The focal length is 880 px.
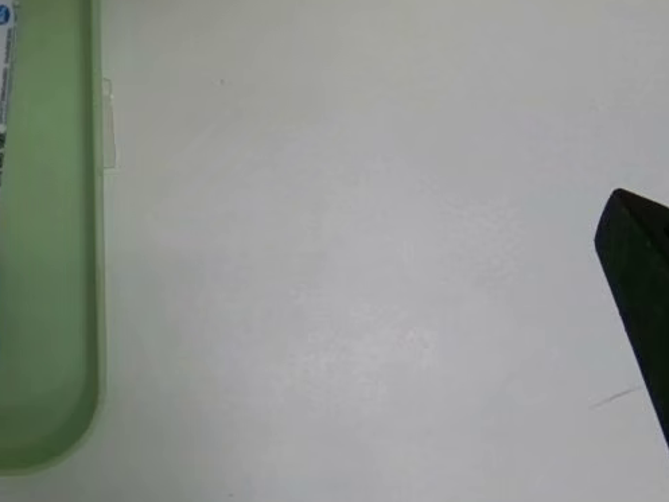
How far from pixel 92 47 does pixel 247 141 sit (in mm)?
62

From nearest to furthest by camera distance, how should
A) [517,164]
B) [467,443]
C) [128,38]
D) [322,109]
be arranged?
[128,38]
[322,109]
[517,164]
[467,443]

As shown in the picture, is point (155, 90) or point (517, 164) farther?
point (517, 164)

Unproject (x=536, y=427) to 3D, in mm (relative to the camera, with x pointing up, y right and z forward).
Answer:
(-69, 76, 357)

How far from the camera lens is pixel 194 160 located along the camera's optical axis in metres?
0.30

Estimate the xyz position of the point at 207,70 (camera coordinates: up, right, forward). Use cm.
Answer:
(6.2, -4.4, 29.8)

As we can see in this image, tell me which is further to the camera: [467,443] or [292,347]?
[467,443]

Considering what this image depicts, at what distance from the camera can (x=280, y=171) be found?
311mm

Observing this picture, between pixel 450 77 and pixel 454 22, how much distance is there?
19mm

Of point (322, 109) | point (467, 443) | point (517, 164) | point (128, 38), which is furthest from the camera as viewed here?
point (467, 443)

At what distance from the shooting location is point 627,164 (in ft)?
1.11

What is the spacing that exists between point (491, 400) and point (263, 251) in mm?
108

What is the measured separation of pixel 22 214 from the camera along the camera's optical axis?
0.960 feet

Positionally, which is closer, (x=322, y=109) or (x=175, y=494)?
(x=322, y=109)

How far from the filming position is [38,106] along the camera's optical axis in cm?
28.6

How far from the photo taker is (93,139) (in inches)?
11.41

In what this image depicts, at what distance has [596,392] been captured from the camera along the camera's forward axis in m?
0.36

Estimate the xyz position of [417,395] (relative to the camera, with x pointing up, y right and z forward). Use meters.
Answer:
(-0.055, 0.030, 0.343)

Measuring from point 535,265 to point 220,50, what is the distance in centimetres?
14.1

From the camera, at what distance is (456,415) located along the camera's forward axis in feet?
1.14

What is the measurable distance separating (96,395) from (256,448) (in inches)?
2.57

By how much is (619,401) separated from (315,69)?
0.582ft

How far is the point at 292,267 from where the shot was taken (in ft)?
1.05
